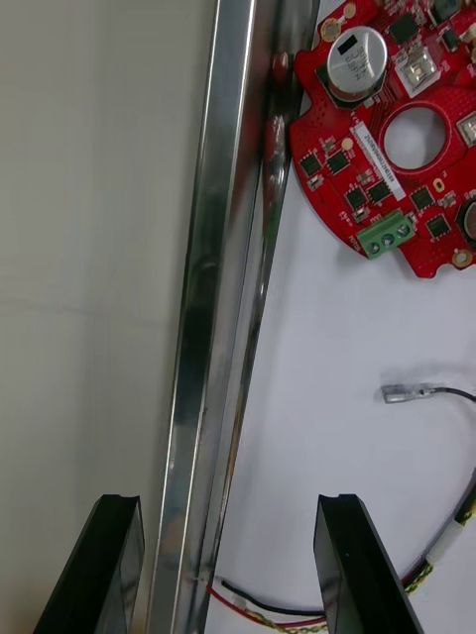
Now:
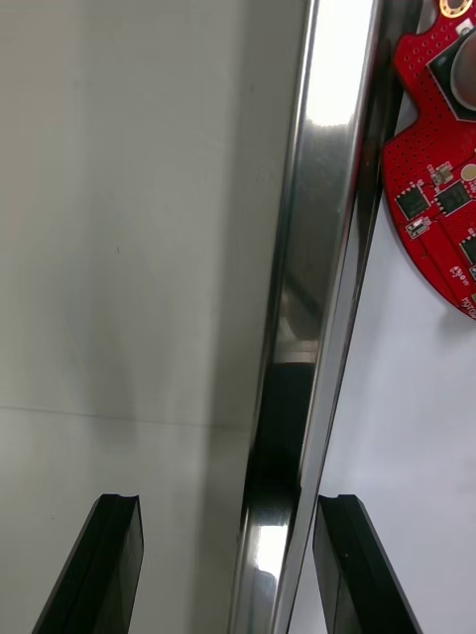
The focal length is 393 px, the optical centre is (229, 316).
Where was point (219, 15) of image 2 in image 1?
[184, 36]
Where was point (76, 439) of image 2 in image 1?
[75, 335]
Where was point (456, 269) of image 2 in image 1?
[343, 214]
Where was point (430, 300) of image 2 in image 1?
[328, 238]
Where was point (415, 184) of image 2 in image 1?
[311, 152]
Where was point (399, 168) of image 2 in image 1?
[300, 140]
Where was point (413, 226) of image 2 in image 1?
[311, 181]
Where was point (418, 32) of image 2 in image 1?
[310, 50]
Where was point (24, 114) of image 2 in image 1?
[55, 97]
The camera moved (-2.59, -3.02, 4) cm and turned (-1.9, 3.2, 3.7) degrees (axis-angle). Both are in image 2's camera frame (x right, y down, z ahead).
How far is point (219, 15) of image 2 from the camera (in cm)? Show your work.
Same point in image 1: (184, 36)
Lens distortion: too large to triangulate
Depth: about 8.4 cm
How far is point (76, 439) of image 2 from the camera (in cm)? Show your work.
Same point in image 1: (75, 335)
Lens distortion: small
With the camera's turn undone = (75, 335) rotated by (1.9, -3.2, -3.7) degrees = (51, 333)
Disparity in y = 333 - 439 = -106 px
Pixels from centre = 333 - 316 = 17 px
Depth = (focal length * move down - pixels from centre * move ahead) / disparity = (393 * (-3.02) - 17 * 4) / (-106) = (-1186.86 - 68) / (-106) = -1254.86 / (-106) = 11.8 cm
